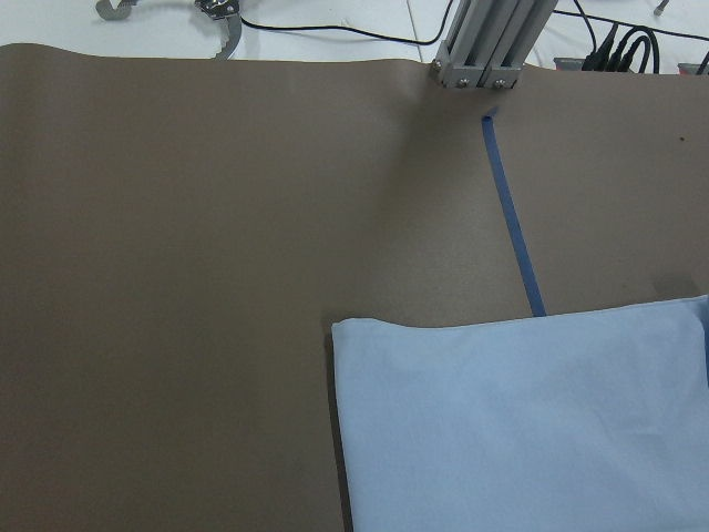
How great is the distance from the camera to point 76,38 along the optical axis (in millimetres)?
536

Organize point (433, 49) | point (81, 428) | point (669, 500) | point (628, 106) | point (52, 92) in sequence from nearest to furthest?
point (81, 428), point (669, 500), point (52, 92), point (628, 106), point (433, 49)

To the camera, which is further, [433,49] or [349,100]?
[433,49]

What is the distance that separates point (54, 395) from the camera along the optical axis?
0.289m

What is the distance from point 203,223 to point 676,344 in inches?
13.38

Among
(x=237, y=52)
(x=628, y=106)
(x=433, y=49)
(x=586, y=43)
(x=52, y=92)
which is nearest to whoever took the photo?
(x=52, y=92)

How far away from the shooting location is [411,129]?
414 millimetres

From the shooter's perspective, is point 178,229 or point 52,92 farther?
point 52,92

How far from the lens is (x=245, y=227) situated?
353 mm

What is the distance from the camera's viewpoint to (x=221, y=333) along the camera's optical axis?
319 millimetres

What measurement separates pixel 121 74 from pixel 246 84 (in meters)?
0.094

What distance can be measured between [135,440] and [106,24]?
0.467 metres

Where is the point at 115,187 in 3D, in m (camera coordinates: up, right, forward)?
(0.055, -0.163, 0.351)

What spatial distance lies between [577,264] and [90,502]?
34.8cm

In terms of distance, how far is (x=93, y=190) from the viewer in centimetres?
34.8

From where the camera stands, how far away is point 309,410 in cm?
30.7

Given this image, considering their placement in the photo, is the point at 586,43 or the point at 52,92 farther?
the point at 586,43

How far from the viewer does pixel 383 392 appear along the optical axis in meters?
0.316

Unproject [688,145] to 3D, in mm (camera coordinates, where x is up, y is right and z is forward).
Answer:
(109, 296, 455)

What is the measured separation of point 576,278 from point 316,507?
0.787ft

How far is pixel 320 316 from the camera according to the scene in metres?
0.334

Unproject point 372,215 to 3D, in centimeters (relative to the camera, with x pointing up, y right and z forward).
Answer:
(3.9, 1.3, 37.3)

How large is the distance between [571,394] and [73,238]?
1.104 ft
